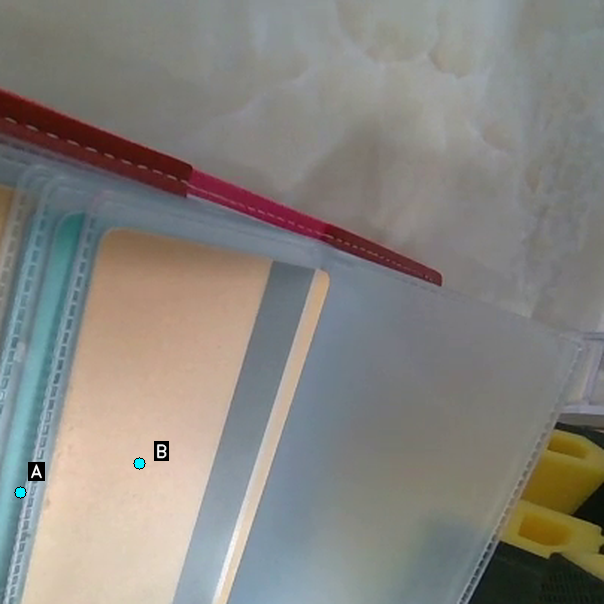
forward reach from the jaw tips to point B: 0.02 m.
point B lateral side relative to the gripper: Left.
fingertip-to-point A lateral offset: Left by 0.04 m.
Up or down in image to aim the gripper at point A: Up.
